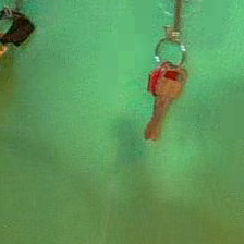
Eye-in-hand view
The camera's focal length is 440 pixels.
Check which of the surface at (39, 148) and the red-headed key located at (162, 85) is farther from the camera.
surface at (39, 148)
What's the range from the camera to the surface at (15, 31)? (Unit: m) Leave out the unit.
0.271
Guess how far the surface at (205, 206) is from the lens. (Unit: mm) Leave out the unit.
279
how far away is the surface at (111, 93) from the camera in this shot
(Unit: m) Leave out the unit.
0.273
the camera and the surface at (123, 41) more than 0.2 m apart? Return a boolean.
True
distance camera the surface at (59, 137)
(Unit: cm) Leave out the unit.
30.4
